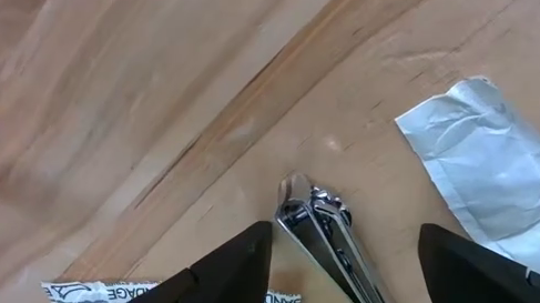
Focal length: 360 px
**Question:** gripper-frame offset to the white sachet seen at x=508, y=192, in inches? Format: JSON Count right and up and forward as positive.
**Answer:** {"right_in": 1.7, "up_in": 0.7, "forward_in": -0.3}

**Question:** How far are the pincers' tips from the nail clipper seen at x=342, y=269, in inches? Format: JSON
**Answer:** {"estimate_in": 0.4}

